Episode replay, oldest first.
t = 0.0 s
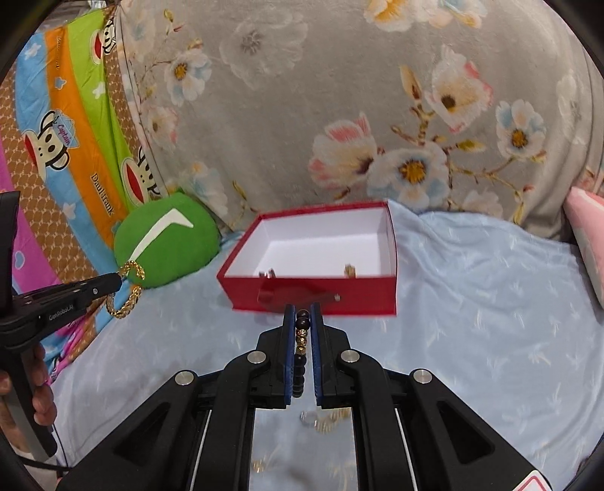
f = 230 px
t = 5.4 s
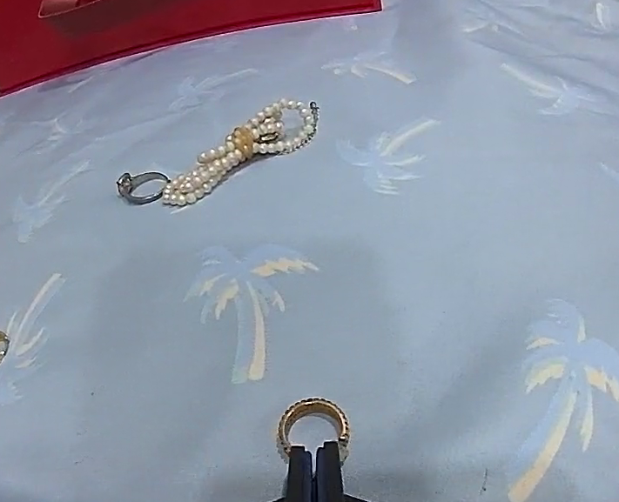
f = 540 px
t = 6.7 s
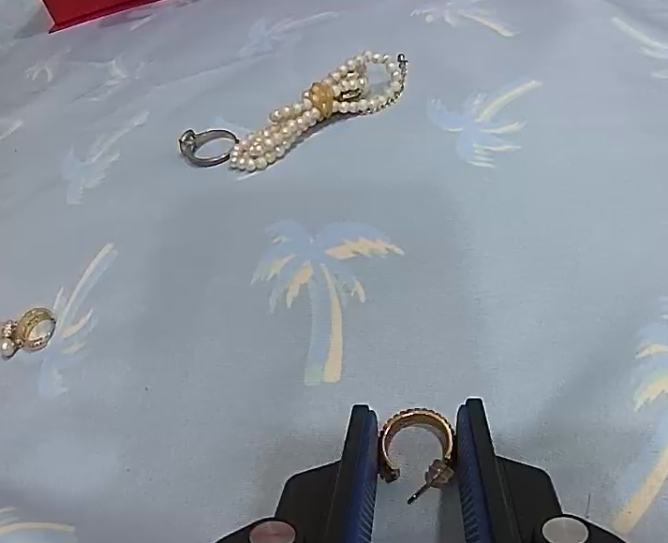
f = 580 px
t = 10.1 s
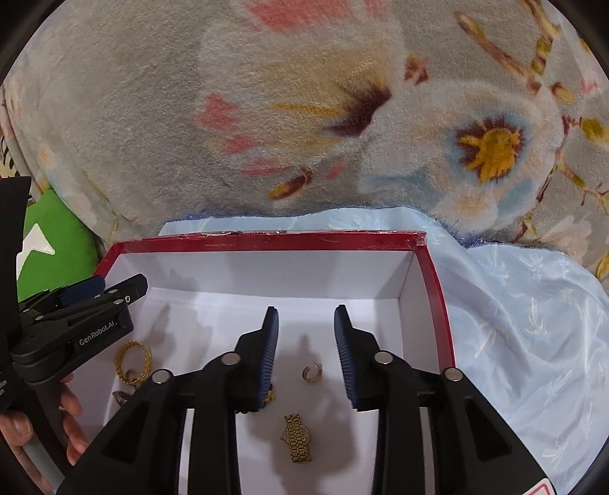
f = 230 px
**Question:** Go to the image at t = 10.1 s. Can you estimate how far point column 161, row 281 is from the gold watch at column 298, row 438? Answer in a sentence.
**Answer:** Measured in 3D, the distance from the gold watch at column 298, row 438 to point column 161, row 281 is 23.7 cm.

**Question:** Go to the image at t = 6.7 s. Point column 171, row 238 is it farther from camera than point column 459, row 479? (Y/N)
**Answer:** Y

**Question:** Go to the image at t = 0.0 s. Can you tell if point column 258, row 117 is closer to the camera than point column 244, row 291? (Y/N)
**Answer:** N

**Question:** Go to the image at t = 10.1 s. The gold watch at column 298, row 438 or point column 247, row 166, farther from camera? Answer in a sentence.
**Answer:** Of the gold watch at column 298, row 438 and point column 247, row 166, the one sitting further away is point column 247, row 166.

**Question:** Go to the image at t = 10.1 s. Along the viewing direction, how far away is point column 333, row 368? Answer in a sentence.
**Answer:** The distance from the camera to point column 333, row 368 is 18.5 cm.

